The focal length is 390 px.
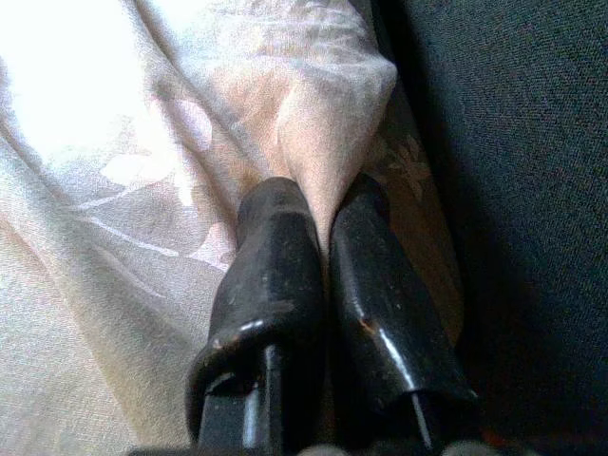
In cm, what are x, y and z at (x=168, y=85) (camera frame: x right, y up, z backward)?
(-4.1, 4.2, -11.5)

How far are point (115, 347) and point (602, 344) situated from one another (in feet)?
0.521

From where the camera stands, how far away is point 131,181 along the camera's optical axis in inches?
3.99

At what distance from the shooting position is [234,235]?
95 millimetres

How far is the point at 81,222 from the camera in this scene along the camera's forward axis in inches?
3.67

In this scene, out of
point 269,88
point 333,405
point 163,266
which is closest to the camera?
point 333,405

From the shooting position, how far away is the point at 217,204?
0.098 m

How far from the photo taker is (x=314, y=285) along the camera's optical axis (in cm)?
6.1

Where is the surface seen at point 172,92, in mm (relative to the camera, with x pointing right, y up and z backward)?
(-40, 40, -114)

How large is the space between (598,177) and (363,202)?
0.100 metres

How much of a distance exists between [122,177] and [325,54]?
73mm

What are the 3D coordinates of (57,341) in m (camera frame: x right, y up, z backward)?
(-0.051, -0.024, -0.078)

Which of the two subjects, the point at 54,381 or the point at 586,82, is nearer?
the point at 54,381

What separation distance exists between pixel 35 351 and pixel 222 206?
5.0 cm

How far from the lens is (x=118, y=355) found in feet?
0.239

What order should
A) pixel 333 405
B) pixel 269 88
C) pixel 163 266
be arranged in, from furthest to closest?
pixel 269 88 → pixel 163 266 → pixel 333 405

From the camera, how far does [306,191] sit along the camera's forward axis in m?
0.079

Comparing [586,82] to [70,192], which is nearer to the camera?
[70,192]

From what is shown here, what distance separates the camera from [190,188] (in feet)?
0.324

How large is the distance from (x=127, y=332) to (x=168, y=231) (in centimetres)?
2.8

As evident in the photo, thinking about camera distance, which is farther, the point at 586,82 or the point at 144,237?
the point at 586,82

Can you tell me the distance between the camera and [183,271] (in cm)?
8.8

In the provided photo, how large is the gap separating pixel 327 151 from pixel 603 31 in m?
0.101
